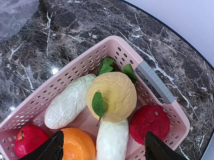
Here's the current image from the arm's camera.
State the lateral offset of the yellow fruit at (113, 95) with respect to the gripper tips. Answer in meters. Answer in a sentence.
Taken left-right from the claw, the yellow fruit at (113, 95) is located 0.011 metres right.

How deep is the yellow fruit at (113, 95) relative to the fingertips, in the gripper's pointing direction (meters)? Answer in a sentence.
Only counting the approach direction, the yellow fruit at (113, 95) is forward of the fingertip plane by 0.051 metres.

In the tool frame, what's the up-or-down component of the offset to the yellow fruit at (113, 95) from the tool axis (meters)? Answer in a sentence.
The gripper-frame vertical offset from the gripper line to the yellow fruit at (113, 95) comes out to 0.014 metres up.

